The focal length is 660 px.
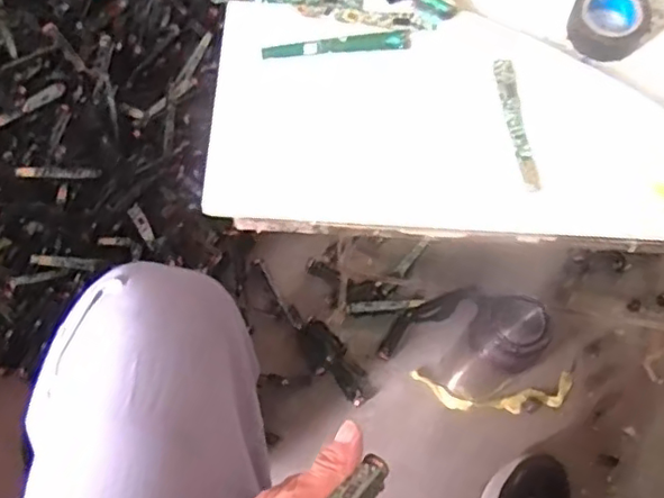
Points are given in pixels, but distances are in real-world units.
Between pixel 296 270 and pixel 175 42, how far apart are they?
14.28 inches

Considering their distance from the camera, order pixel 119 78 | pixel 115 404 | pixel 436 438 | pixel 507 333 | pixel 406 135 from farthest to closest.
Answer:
pixel 119 78, pixel 436 438, pixel 507 333, pixel 406 135, pixel 115 404

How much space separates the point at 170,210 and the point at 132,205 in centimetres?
4.7

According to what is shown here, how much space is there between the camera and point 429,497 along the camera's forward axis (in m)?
0.760

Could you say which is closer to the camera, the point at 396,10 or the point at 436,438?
the point at 396,10

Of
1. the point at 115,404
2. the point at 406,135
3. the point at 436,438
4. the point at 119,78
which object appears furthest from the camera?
the point at 119,78

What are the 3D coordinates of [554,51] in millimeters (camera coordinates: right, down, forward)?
(150, -131, 456)

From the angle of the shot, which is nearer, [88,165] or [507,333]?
[507,333]

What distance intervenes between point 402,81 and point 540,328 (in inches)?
11.29

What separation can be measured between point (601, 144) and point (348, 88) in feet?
0.557

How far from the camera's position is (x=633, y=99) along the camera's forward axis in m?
0.448

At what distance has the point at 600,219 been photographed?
0.416 m

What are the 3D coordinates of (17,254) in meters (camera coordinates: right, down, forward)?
(-0.404, 0.010, 0.863)

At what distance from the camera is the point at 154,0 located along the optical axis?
960mm

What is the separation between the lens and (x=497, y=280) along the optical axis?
2.827 ft

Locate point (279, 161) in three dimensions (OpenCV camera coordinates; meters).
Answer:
(-0.034, -0.055, 0.435)

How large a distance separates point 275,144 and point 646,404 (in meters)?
0.624

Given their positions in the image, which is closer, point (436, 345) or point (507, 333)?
point (507, 333)

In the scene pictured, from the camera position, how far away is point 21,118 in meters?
0.856

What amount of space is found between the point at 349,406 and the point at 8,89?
1.887 ft

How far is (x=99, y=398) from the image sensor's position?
1.275 ft

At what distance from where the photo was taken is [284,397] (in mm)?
798

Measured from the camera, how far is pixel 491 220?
1.363 feet
